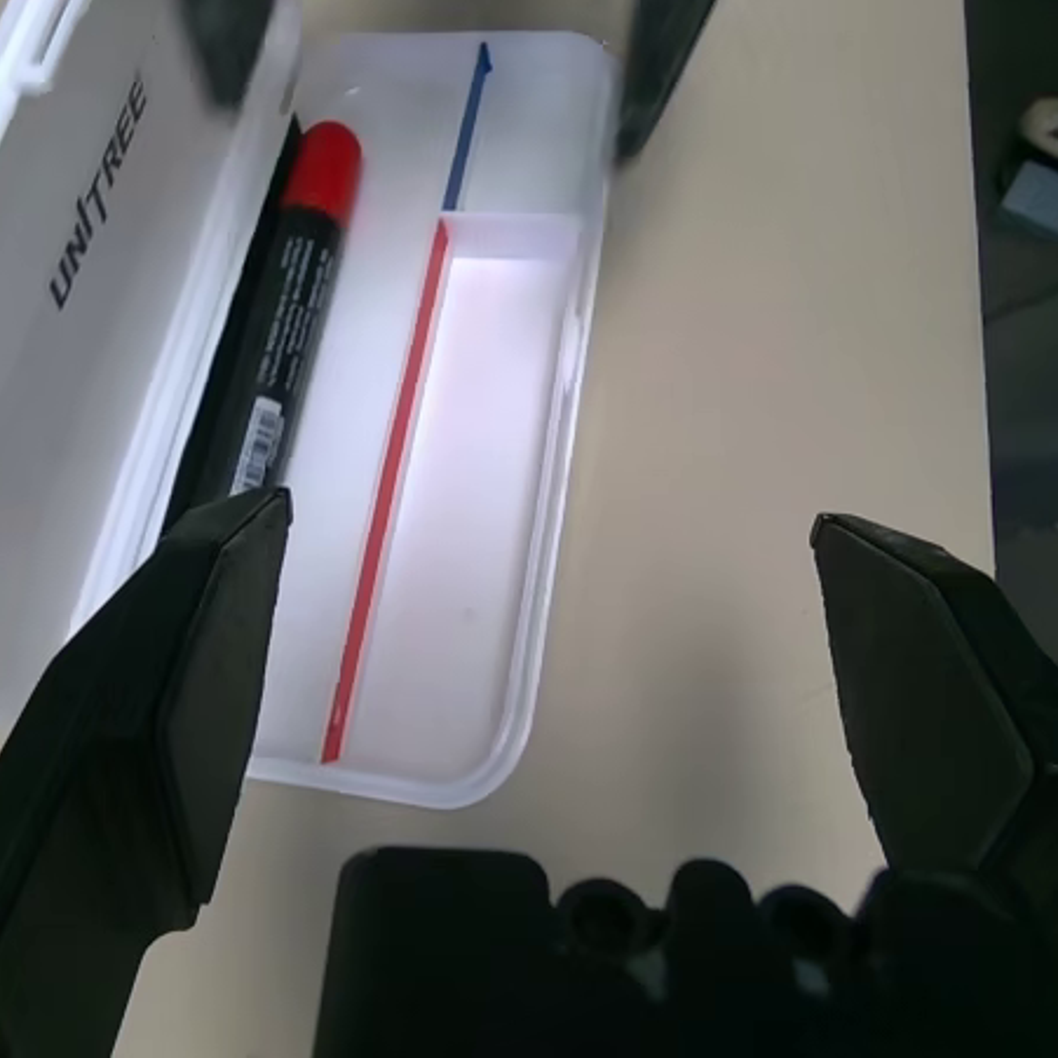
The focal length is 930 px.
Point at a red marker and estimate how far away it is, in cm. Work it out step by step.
Position in the image: (287, 285)
Endpoints: (256, 299), (322, 317)
Size in pixels = sqrt((322 - 256)**2 + (317 - 299)**2) = 68 px
Actual size ~ 1.6 cm
Depth = focal length * actual size / size in pixels = 930 * 1.6 / 68 = 21.9 cm
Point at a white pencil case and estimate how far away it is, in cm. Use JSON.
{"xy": [514, 704], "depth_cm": 18.7}
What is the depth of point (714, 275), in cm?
22.4
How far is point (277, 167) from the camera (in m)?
0.241
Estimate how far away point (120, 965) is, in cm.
8.2
